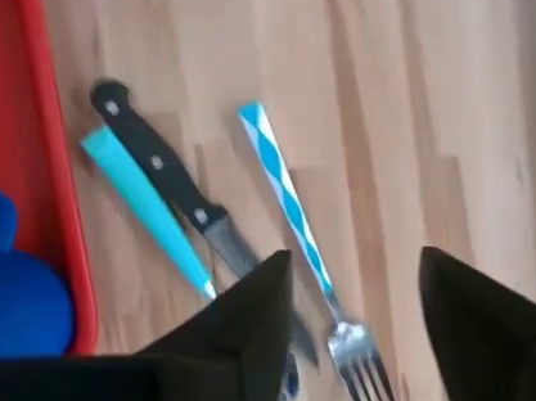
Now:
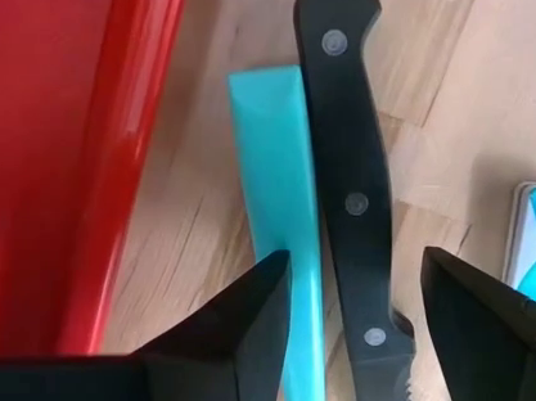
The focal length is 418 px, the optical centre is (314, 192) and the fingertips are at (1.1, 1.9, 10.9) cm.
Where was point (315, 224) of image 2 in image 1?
[150, 186]
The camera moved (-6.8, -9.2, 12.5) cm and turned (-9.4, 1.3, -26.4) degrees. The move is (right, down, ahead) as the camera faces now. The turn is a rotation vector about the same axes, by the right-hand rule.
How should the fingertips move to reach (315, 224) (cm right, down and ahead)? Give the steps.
In image 1: (150, 186)
Lens distortion: small
Without the rotation = (150, 186) rotated by (9.4, -1.3, 26.4) degrees = (171, 41)
Shift in y = 41 − 224 = -183 px
Pixels from centre = 41 − 192 = -151 px
Depth = (focal length × move down − pixels from centre × move ahead) ÷ shift = (418 × (-9.2) − (-151) × 12.5) ÷ (-183) = (-3845.6 − (-1887.5)) ÷ (-183) = -1958.1 ÷ (-183) = 10.7 cm
Right of the camera = (x − centre x) × depth ÷ focal length = (315 − 314) × 10.7 ÷ 418 = 0.0 cm
Down from the camera = (y − centre y) × depth ÷ focal length = (224 − 192) × 10.7 ÷ 418 = 0.8 cm
Offset = (right, down, depth) − fingertips = (0.0, 0.8, 10.7) − (1.1, 1.9, 10.9) = (-1.1, -1.1, -0.2) cm
If I closed now, would that point be between the fingertips? maybe
